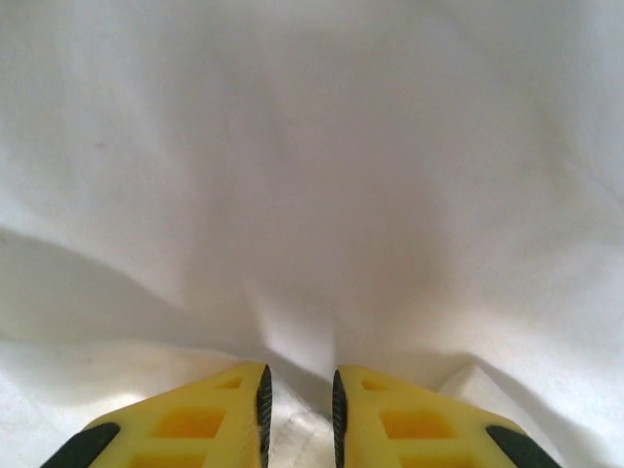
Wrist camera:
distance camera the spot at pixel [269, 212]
3.3 in.
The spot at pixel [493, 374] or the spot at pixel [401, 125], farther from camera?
The spot at pixel [493, 374].
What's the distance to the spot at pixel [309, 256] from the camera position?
3.4 in.
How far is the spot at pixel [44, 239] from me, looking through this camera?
3.2 in.
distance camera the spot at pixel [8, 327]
3.6 in.
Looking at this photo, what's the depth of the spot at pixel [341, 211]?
3.3 in.
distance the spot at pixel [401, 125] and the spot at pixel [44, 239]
3.0 in.
